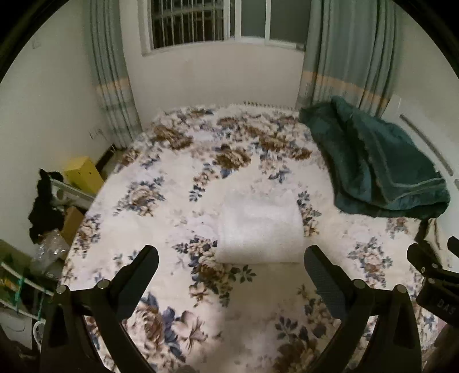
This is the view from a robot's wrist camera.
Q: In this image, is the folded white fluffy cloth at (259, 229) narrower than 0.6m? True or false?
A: True
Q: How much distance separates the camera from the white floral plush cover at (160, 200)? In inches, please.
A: 24.0in, roughly.
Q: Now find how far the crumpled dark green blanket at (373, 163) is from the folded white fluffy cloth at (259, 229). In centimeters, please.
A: Just about 46.0cm.
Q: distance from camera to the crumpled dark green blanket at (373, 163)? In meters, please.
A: Depth: 0.452m.
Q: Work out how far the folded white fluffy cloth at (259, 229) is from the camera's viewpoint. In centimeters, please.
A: Somewhere near 54.5cm.
